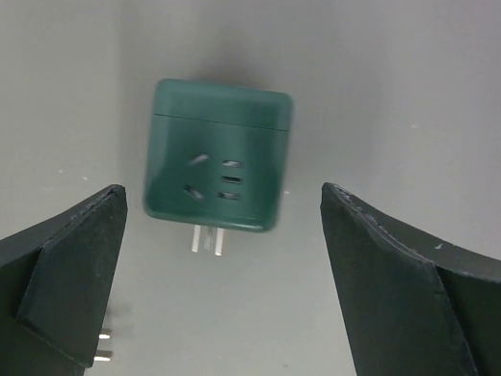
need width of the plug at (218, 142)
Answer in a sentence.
To grasp the plug at (218, 142), the gripper must open about 5.8 cm.
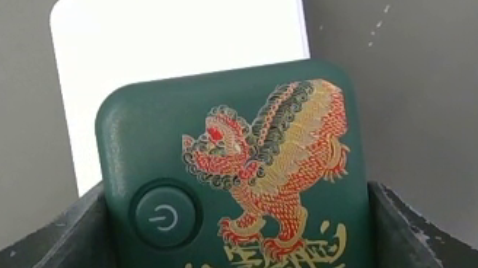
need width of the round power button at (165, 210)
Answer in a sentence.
To grasp the round power button at (165, 210), the gripper must open about 1.3 cm.
